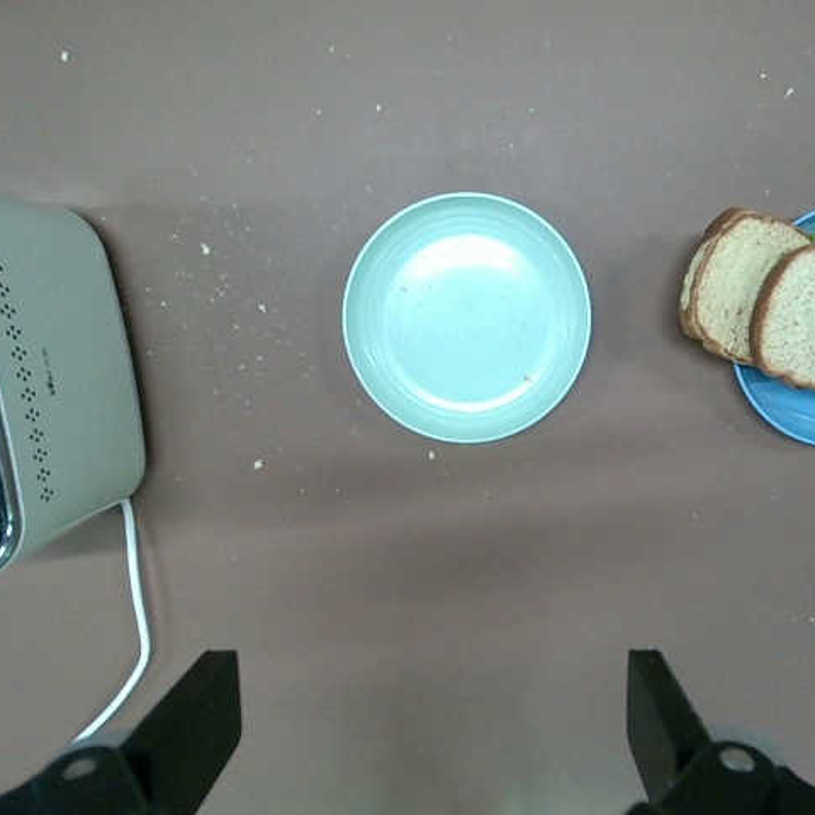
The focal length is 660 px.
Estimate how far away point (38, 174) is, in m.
0.526
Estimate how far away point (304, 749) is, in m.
0.618
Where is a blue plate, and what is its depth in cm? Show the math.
Pixel: (466, 296)
Endpoints: (466, 194), (466, 442)
Apparent span = 442 - 194 = 248 px
True span ≈ 19.8 cm
Distance = focal length * true span / apparent span = 660 * 19.8 / 248 = 52.7 cm
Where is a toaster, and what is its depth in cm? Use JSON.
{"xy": [36, 440], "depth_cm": 41.4}
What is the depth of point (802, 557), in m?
0.586
